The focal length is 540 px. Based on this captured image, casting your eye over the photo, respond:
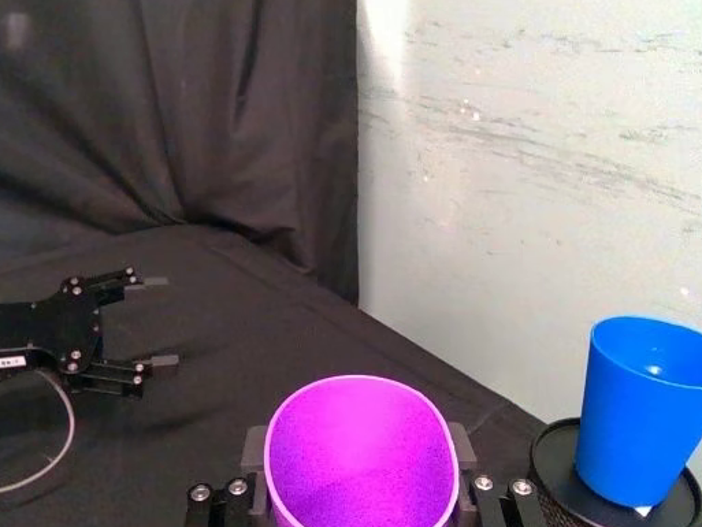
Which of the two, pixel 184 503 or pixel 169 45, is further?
pixel 169 45

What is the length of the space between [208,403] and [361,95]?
26.14 inches

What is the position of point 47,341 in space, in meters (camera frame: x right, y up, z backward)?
(-0.206, -0.053, -0.350)

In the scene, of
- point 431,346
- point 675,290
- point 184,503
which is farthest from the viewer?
point 431,346

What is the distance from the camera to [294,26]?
2.534ft

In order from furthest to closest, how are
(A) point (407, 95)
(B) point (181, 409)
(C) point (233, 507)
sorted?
1. (A) point (407, 95)
2. (B) point (181, 409)
3. (C) point (233, 507)

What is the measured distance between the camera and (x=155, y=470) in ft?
1.312

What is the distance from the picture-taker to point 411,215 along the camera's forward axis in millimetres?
941

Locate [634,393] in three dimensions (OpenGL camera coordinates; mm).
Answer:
(127, -58, -248)

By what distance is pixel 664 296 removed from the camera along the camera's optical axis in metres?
0.637

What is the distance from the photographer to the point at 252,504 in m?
0.136

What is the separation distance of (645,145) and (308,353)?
0.434 m

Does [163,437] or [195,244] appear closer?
[163,437]

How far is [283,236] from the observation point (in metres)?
0.824

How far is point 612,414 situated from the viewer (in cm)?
26.1

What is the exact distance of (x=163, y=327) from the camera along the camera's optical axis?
57.9 centimetres

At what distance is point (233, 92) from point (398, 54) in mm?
284

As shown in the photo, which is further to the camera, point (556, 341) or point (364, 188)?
point (364, 188)

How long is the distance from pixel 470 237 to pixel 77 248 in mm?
586

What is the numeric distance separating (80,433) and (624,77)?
2.151 ft

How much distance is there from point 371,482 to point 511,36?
678 mm

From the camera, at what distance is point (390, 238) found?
1001 mm

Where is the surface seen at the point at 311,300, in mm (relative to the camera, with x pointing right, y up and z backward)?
(-49, -45, -651)
